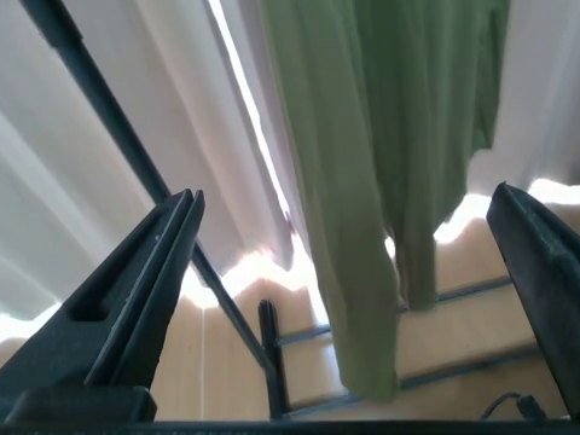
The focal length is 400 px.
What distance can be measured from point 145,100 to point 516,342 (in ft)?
2.715

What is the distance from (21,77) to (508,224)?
0.729m

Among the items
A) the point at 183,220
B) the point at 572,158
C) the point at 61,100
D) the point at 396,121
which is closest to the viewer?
the point at 183,220

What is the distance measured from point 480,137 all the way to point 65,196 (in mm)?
751

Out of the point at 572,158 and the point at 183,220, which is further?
the point at 572,158

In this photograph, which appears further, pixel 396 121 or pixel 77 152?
pixel 77 152

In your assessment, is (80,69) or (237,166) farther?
(237,166)

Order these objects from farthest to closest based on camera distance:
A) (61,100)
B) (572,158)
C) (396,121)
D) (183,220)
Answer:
1. (572,158)
2. (61,100)
3. (396,121)
4. (183,220)

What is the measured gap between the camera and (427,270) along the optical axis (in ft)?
1.373

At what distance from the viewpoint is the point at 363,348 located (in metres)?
0.384

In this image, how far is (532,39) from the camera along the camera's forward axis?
67.9 cm

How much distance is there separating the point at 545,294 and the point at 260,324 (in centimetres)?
85.1

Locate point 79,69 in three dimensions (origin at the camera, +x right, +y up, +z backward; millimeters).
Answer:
(-173, 122, -337)

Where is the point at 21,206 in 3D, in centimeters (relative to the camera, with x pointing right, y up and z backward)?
(-53.3, 2.3, -81.9)

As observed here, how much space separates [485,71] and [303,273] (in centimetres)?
62.5

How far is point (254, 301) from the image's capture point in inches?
38.33

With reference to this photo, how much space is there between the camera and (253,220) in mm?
923

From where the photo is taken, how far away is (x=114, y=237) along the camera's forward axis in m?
0.885

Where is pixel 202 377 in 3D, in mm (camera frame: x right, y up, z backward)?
(-190, -348, -876)

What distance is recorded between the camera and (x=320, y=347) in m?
0.853

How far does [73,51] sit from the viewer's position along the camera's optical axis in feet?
1.067

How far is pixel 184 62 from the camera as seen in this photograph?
0.661 meters

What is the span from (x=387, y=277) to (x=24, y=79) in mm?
640
